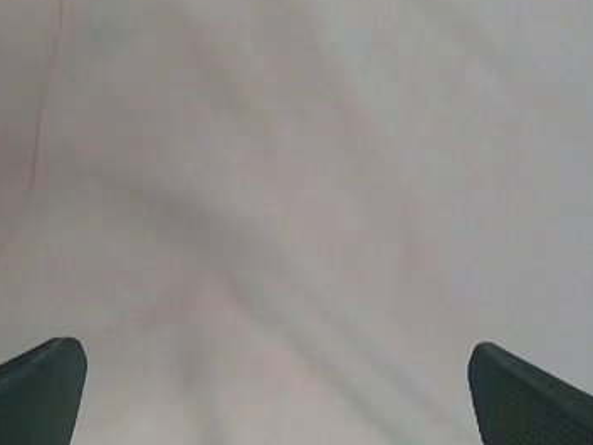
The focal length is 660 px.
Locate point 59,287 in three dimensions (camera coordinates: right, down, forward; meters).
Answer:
(-0.075, 0.021, 0.205)

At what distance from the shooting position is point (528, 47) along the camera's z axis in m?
0.257

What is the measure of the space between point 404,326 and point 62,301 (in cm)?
13.5

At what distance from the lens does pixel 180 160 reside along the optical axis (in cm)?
21.1

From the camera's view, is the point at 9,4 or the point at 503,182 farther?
the point at 503,182

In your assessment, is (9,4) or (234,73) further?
(234,73)

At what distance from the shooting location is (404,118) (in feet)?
0.794

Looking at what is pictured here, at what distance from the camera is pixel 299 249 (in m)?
0.239

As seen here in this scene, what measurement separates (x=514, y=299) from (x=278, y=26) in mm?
161

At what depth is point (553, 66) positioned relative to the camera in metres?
0.264

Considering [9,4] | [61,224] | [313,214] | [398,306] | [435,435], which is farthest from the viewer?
[435,435]

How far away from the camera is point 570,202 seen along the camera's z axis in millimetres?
289

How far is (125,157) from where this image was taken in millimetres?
203

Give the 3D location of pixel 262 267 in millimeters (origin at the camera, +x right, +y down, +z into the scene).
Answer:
(-12, 16, 234)

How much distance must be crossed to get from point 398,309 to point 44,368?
0.548 feet

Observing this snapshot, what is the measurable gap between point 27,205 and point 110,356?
0.191ft

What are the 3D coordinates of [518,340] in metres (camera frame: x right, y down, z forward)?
(0.101, 0.054, 0.300)

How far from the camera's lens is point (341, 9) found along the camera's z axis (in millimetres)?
221

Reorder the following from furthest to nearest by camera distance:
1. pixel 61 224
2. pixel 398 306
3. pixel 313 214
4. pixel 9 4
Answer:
pixel 398 306 > pixel 313 214 > pixel 61 224 > pixel 9 4

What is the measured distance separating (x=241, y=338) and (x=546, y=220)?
0.468ft

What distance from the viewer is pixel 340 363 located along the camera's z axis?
0.260 meters

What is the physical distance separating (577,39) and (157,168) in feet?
0.566

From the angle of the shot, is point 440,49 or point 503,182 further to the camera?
point 503,182
